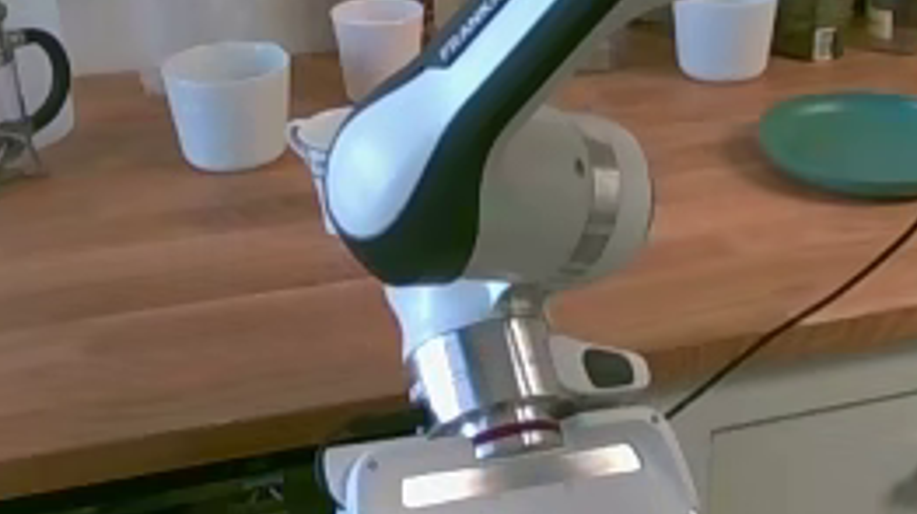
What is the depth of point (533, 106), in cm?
64.2
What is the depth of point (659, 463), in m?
0.78
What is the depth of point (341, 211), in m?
0.67
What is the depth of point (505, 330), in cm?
75.0
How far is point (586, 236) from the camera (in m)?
0.71
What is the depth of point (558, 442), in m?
0.76
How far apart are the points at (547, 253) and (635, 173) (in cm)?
6.8
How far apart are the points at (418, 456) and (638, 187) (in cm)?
18.0
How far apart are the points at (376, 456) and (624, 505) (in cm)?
13.9
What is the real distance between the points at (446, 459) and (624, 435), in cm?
10.8
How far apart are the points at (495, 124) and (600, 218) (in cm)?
10.2
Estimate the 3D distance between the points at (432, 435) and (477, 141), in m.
0.18
